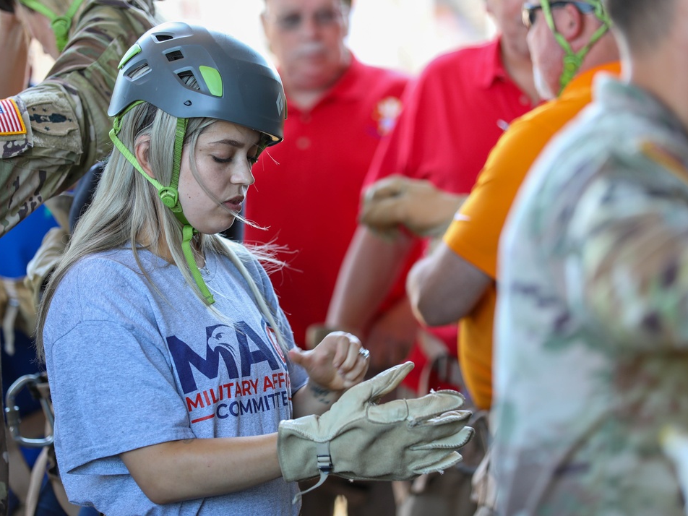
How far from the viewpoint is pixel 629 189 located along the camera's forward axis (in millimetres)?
2098

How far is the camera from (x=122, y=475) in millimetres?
3718

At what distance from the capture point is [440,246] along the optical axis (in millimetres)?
5332

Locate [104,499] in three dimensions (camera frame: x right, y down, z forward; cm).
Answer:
(-53, 53, 373)

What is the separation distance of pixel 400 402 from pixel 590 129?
4.52ft

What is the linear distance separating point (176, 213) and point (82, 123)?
2.12 ft

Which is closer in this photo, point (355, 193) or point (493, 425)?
point (493, 425)

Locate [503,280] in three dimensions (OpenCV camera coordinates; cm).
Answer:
(24, 3, 257)

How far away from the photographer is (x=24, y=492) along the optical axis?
6.55 metres

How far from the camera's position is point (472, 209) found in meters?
5.08

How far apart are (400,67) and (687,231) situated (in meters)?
15.7

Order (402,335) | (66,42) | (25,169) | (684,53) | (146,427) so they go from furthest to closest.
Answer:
(402,335) > (66,42) > (25,169) > (146,427) > (684,53)

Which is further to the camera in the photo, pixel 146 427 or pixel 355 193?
pixel 355 193

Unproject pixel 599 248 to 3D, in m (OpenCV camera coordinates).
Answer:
(0.31, -0.01, 2.05)

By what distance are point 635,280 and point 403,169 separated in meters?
4.95

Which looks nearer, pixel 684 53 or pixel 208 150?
pixel 684 53

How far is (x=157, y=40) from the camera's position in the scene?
161 inches

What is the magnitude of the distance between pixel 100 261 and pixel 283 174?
4.06 m

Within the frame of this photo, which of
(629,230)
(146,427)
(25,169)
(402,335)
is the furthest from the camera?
(402,335)

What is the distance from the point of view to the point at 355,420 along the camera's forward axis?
3.56 meters

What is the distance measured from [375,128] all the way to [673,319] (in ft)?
20.0

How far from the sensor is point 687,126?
8.03ft

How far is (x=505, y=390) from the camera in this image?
8.17 ft
